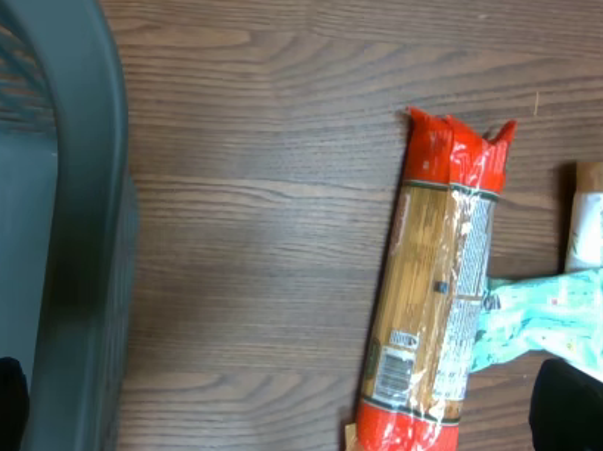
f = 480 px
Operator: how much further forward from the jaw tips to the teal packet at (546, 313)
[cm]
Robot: 24.4 cm.
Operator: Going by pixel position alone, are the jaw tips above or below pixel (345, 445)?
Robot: Above.
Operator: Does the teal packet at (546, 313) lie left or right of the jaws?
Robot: Right.
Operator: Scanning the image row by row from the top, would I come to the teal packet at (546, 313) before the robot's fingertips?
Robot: Yes.
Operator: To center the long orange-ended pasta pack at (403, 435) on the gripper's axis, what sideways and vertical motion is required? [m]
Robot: Right 0.104 m; down 0.248 m.
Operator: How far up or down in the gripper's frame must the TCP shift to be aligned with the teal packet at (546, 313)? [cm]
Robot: Down 16.9 cm.
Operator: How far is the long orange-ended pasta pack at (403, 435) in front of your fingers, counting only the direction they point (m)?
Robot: 0.191 m.
